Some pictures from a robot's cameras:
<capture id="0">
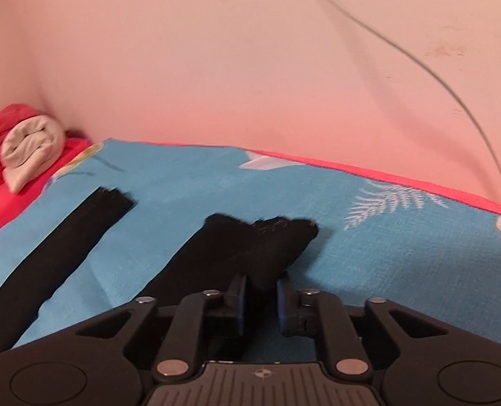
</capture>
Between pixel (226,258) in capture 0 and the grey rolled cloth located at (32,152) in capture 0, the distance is 92.5 cm.
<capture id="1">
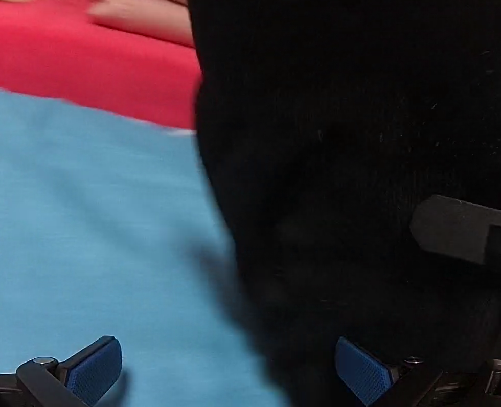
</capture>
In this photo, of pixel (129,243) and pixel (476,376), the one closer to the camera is pixel (476,376).
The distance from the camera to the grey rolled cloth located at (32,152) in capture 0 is 77.3 cm.
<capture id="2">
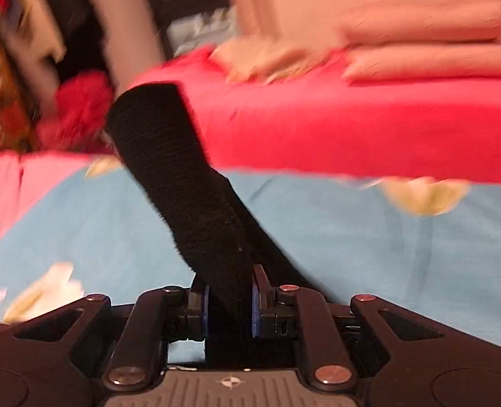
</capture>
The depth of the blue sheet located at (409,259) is 30.2 cm.
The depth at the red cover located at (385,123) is 76.4 cm.
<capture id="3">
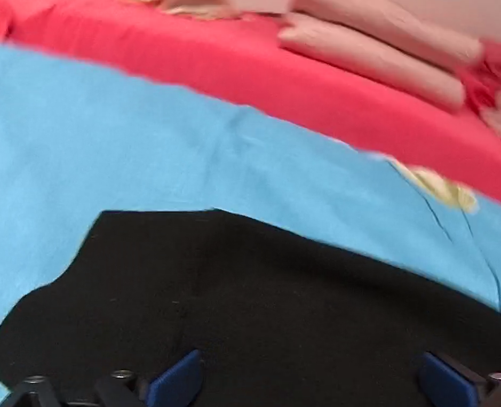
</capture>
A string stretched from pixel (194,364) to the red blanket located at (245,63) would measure 72.3 cm.
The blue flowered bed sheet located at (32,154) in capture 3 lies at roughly 25.0 cm from the camera.
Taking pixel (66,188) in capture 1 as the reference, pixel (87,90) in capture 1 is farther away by 43.8 cm.
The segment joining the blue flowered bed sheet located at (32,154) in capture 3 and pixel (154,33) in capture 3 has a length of 61.2 cm.
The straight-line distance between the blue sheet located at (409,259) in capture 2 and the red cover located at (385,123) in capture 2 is 54.7 cm.
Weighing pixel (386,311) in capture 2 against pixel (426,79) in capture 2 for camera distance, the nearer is pixel (386,311) in capture 2.
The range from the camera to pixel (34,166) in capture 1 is 25.6 cm.
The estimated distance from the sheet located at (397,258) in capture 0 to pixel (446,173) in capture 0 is 14.5 cm.
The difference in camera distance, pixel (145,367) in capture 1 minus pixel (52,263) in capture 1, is -2.7 cm.
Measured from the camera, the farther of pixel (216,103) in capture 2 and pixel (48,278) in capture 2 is pixel (216,103) in capture 2.
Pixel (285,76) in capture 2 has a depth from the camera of 110.2 cm.
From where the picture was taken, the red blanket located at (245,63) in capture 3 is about 76.8 cm away.
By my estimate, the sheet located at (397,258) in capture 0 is 16.3 cm from the camera.
